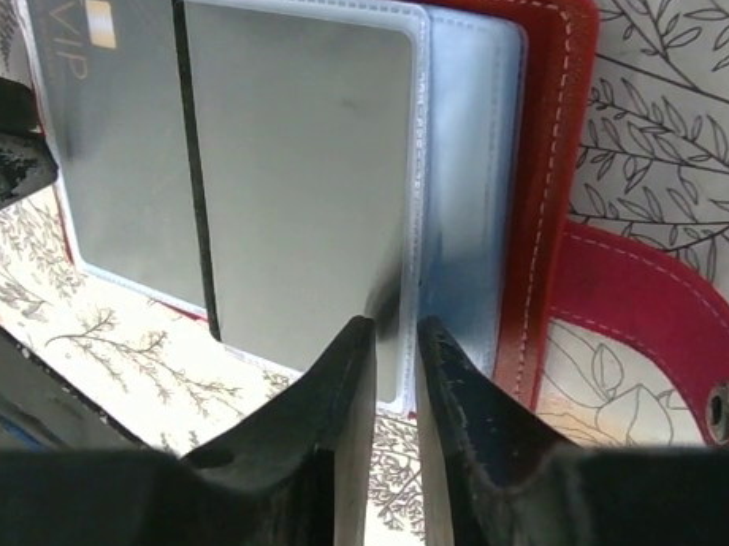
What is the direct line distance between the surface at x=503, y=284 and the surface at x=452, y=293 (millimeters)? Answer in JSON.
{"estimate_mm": 11}

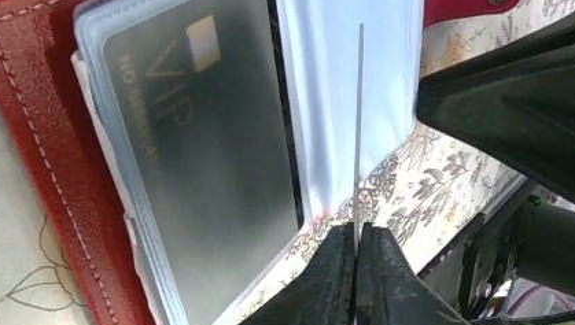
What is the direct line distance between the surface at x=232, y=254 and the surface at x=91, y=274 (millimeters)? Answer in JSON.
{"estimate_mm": 41}

